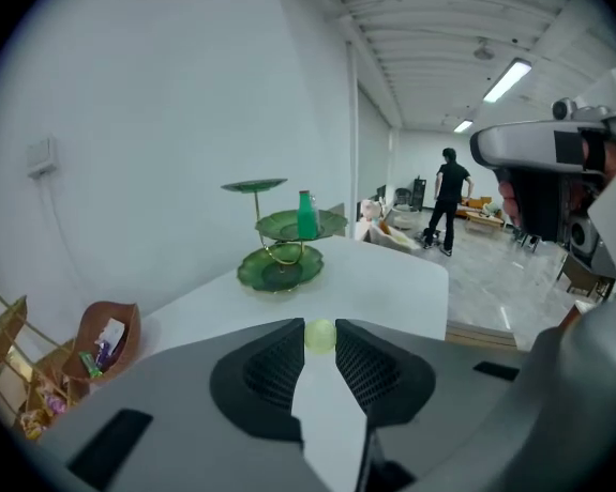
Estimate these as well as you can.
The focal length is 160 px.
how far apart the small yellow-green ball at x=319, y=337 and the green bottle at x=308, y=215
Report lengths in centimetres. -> 23.2
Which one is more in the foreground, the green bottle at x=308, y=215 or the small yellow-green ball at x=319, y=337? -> small yellow-green ball
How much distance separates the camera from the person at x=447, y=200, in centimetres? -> 210.7
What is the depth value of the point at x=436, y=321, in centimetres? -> 28.2
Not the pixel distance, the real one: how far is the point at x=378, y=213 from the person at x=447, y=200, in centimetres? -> 127.8
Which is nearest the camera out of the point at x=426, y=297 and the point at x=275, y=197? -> point at x=426, y=297
